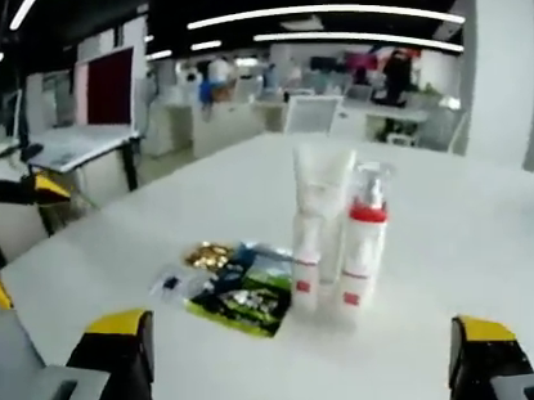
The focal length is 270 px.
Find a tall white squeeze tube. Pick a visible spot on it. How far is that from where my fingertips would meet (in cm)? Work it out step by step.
Where the fingertips would meet: at (316, 303), depth ≈ 12.8 cm
Tall white squeeze tube: at (323, 171), depth ≈ 25.7 cm
Forward = object depth - fingertip depth = 25.7 - 12.8 = 12.9 cm
Right of the fingertips ≈ 1.7 cm
Down from the fingertips ≈ -7.4 cm
Distance = sqrt(forward^2 + right^2 + down^2) = sqrt(12.9^2 + 1.7^2 + (-7.4)^2) = 15.0 cm
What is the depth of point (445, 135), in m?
1.931
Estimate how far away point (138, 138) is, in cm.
64.2
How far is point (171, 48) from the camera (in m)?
3.897
